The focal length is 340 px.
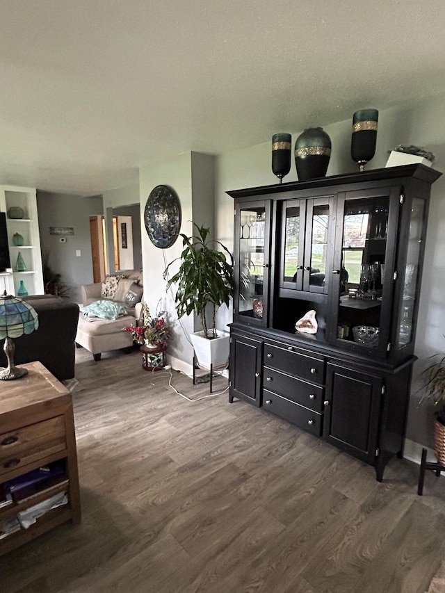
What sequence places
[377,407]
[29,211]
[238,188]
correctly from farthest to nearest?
1. [29,211]
2. [238,188]
3. [377,407]

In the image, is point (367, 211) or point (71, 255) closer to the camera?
point (367, 211)

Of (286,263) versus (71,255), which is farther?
(71,255)

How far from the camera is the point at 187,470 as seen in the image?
89.9 inches

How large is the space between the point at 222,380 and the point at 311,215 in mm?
2035

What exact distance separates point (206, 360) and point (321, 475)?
1.49 metres

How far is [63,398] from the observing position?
171 centimetres

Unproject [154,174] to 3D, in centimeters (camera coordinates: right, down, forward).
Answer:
(-80, -143, 400)

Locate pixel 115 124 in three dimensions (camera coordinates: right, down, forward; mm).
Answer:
(-826, -1334, 2654)

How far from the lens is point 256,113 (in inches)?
95.5

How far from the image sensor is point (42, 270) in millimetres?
6180

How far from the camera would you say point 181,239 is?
371cm

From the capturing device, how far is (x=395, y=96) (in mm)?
2141

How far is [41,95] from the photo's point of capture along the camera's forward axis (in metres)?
2.14

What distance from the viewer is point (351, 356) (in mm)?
2293

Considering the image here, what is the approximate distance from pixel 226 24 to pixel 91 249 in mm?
6546

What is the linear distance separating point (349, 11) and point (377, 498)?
2482 millimetres

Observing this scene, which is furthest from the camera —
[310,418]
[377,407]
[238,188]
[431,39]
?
[238,188]

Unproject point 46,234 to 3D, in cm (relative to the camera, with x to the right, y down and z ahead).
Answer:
(-337, -119, 658)

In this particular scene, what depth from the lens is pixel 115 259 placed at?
23.1 ft

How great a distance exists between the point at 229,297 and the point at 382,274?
158 cm

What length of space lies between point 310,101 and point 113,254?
5.13 metres

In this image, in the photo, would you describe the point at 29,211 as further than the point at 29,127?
Yes
